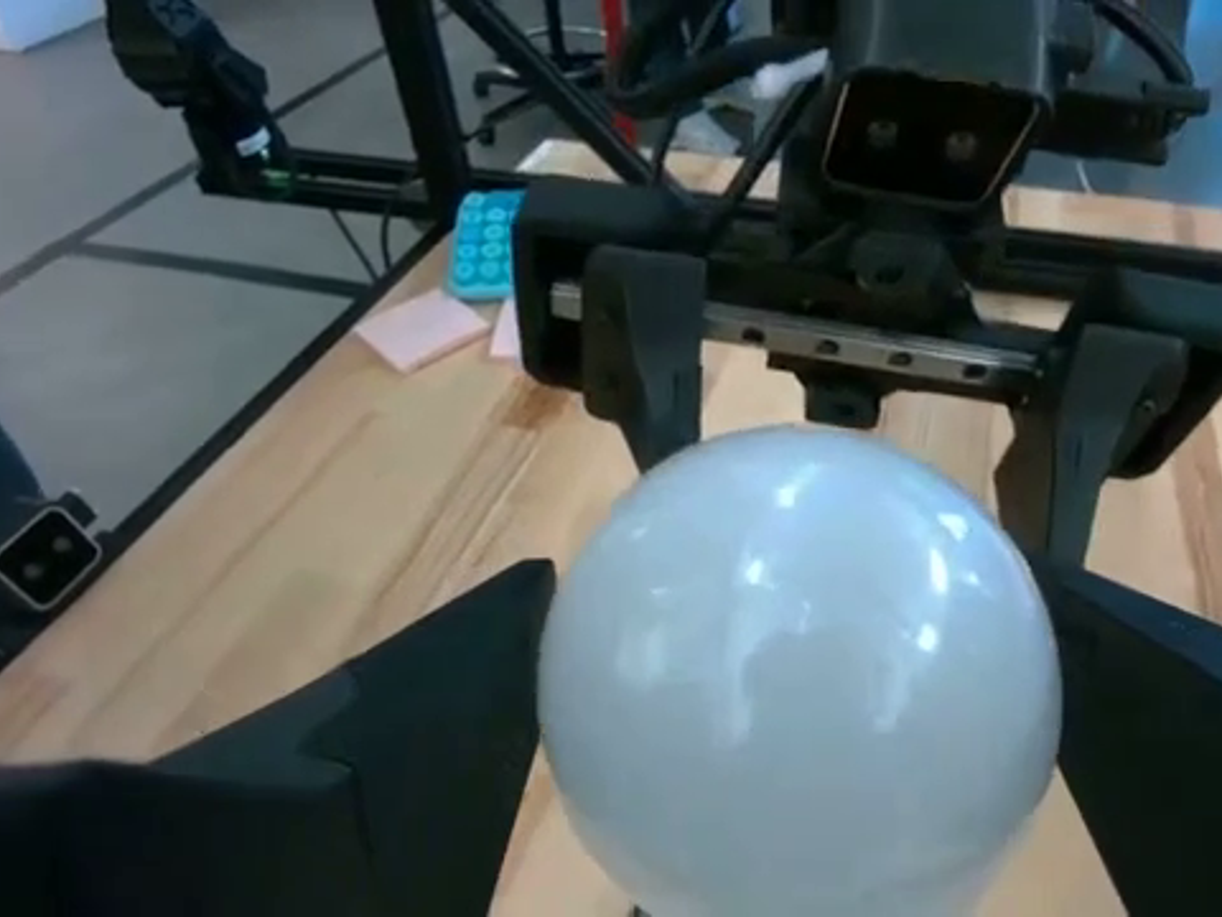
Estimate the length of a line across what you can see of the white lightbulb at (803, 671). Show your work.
Real size ≈ 5.5 cm
Edge pixels: (538, 671), (1057, 671)
Size in the image = 1057 - 538 = 519 px
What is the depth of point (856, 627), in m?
0.078
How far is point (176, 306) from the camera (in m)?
2.318
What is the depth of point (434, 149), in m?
0.723
